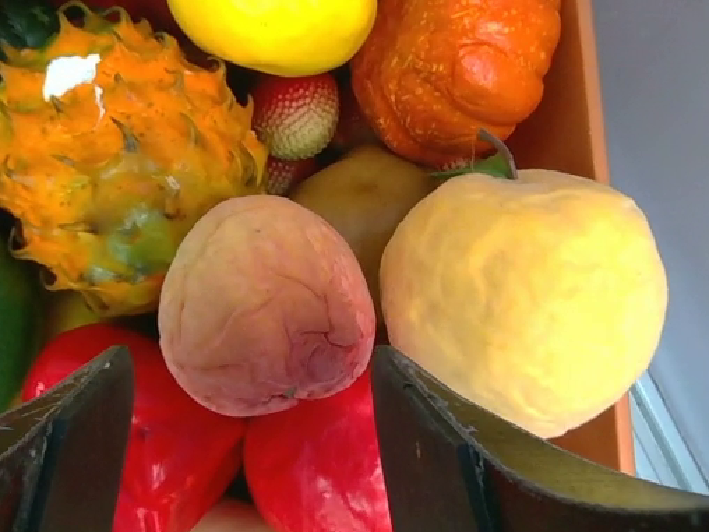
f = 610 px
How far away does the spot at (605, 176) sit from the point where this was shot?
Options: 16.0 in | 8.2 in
8.2 in
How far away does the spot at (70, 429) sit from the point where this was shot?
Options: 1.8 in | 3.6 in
3.6 in
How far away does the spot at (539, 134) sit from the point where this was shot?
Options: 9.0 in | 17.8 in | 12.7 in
9.0 in
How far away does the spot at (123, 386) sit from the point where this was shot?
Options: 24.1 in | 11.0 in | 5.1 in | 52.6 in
5.1 in
